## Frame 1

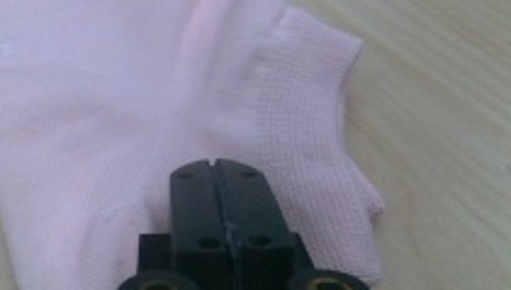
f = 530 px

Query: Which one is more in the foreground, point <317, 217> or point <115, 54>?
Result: point <317, 217>
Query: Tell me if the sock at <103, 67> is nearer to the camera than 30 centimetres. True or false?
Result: true
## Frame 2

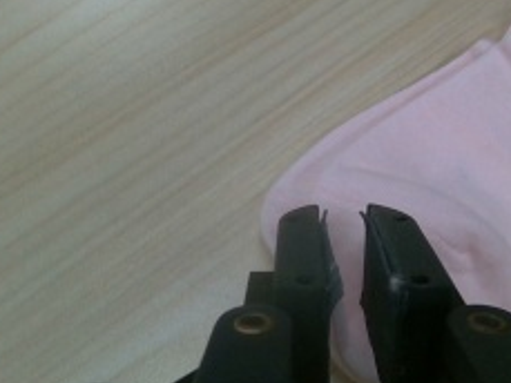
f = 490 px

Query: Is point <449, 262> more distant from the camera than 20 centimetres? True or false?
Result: false
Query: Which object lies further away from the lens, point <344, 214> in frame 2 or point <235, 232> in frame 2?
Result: point <235, 232> in frame 2
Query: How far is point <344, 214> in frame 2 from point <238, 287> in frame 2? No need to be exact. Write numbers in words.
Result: four centimetres
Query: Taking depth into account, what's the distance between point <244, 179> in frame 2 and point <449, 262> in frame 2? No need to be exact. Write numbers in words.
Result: six centimetres
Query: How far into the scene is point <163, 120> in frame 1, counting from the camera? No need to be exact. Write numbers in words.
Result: eleven centimetres
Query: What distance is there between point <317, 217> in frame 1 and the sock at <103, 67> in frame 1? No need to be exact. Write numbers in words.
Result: six centimetres
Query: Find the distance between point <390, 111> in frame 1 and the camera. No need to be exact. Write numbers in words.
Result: fifteen centimetres
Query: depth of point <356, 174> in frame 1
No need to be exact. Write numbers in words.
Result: eleven centimetres
